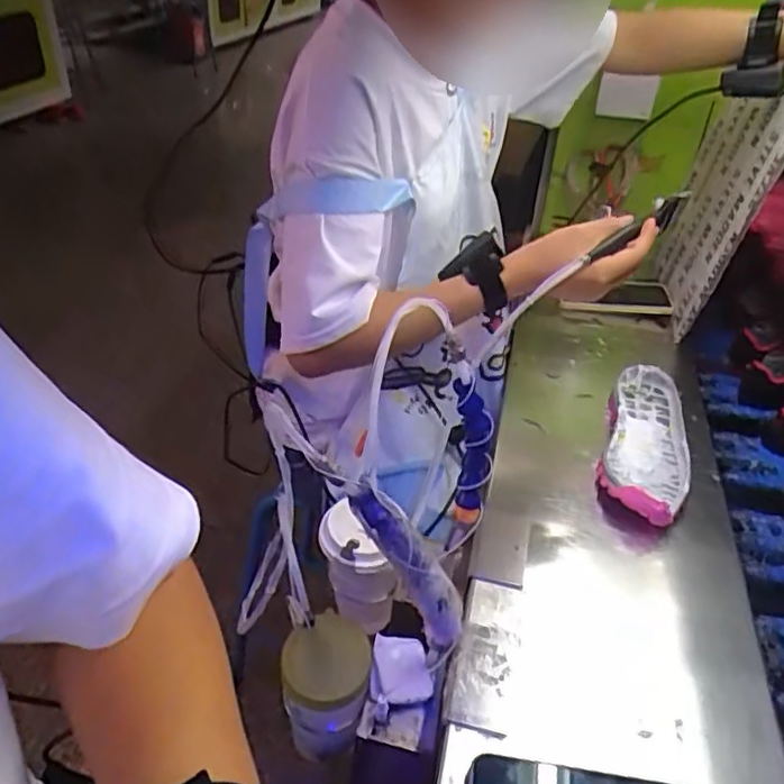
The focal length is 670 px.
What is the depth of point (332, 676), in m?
0.54
